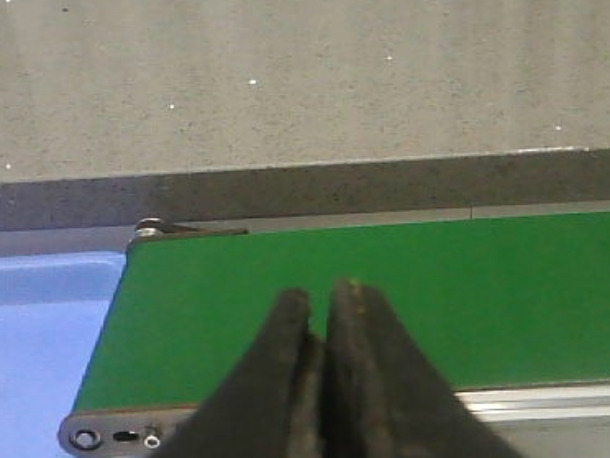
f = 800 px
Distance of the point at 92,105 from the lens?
Roughly 26.2 inches from the viewpoint.

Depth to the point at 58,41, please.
It's 32.0 inches away.

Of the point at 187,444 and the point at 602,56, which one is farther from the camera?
The point at 602,56 sits farther back.

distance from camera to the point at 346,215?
Approximately 22.5 inches.

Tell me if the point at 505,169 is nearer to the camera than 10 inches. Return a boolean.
false

